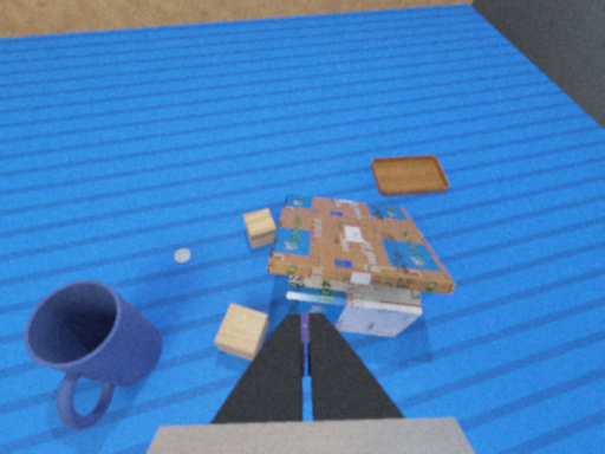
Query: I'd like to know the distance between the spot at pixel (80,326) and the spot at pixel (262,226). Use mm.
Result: 205
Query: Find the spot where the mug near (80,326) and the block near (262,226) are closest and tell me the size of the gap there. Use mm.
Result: 139
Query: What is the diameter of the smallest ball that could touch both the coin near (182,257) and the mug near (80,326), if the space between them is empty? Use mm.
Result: 74
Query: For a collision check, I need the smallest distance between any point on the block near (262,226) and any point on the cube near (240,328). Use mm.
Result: 85
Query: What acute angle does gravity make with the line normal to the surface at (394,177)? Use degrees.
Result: 0
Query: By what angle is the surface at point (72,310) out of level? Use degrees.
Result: 90
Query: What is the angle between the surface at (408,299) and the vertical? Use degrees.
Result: 90
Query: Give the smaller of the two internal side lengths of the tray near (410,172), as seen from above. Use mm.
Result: 62
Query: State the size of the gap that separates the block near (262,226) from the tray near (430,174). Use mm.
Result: 166
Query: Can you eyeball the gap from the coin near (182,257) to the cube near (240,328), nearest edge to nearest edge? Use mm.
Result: 91
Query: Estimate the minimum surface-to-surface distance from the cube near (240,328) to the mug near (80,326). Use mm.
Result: 60
